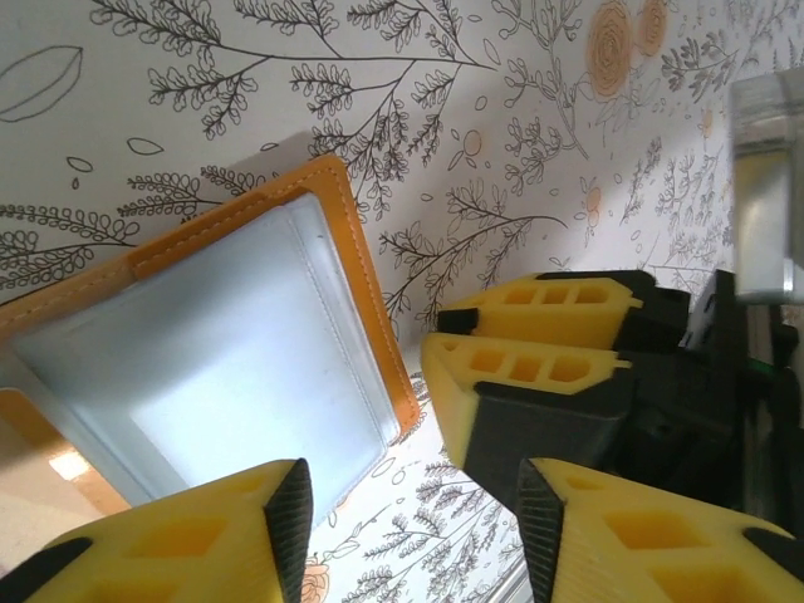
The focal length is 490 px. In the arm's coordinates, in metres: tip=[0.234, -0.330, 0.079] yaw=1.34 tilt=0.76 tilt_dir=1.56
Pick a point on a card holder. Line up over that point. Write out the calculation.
Card holder: at (230, 361)
Where the gripper would land: (278, 387)
Gap right in the image ≈ -0.012 m
Gap up in the image ≈ 0.012 m
Image right, in the arm's axes = (cos(yaw), sin(yaw)) = (cos(1.34), sin(1.34)) = (0.229, 0.973)
Image up, in the arm's axes = (-sin(yaw), cos(yaw)) = (-0.973, 0.229)
Move = gap right * image right + gap up * image up = -0.012 * (0.229, 0.973) + 0.012 * (-0.973, 0.229) = (-0.014, -0.009) m
New position = tip + move = (0.234, -0.330) + (-0.014, -0.009) = (0.220, -0.339) m
Length of the move = sqrt((-0.014)^2 + (-0.009)^2) = 0.017 m
Lined up before moving (within 0.02 m)? 0.017 < 0.02, so yes
